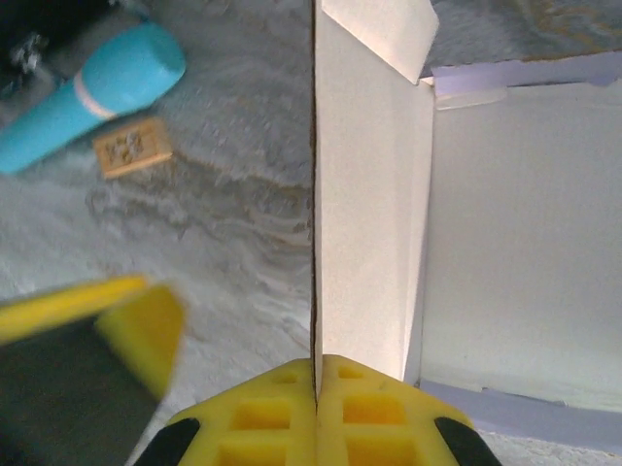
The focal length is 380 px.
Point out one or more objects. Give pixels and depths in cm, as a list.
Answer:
- small tan tile (134, 148): 28.3 cm
- blue cylinder (92, 91): 25.3 cm

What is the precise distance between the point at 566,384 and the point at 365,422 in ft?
0.71

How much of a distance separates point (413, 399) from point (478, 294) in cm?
18.0

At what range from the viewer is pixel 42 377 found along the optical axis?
100mm

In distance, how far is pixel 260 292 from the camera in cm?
29.0

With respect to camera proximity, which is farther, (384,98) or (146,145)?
(146,145)

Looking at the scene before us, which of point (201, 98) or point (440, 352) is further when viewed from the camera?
point (201, 98)

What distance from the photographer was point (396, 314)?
0.634ft

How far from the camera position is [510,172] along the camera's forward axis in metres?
0.21

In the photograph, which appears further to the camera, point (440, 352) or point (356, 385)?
point (440, 352)

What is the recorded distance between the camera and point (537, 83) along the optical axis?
0.661 feet

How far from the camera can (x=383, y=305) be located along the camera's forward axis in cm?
17.4

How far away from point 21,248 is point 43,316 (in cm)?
28.1

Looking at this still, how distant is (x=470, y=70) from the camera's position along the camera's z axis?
20.7 cm

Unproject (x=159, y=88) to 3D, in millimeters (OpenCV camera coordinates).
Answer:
(-103, -98, 255)

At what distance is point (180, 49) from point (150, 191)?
0.363ft

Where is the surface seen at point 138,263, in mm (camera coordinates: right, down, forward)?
(-149, 26, 324)

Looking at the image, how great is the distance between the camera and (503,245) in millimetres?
220
